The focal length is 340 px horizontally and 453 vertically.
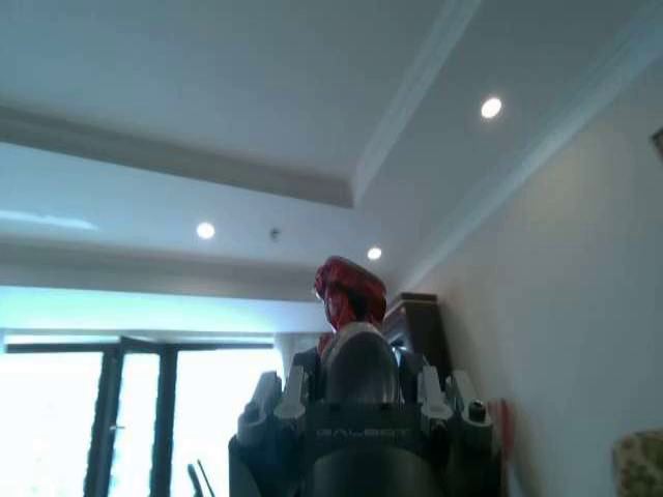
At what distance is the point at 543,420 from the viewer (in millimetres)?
2215

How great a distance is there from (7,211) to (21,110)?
0.674 meters

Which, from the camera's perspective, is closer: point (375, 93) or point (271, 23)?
point (271, 23)

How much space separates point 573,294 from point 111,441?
3954mm

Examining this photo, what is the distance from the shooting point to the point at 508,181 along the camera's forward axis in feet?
8.438

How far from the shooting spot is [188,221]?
251.6cm

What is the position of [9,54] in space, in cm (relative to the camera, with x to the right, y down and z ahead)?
(-152.7, -70.2, 157.2)

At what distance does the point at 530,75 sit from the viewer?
6.602 ft

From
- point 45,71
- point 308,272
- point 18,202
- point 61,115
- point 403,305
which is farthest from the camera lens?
point 308,272

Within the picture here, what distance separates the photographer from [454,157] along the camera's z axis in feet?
8.080

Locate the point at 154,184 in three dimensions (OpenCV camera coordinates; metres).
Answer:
(-1.175, -0.339, 2.177)

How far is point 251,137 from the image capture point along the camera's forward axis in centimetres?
219.2

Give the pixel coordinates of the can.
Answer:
[349,290]

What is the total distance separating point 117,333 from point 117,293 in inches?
39.95

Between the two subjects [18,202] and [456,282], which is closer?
[18,202]

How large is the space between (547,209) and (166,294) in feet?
9.666

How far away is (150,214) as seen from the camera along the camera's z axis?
239.1cm

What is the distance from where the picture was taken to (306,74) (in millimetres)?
1906
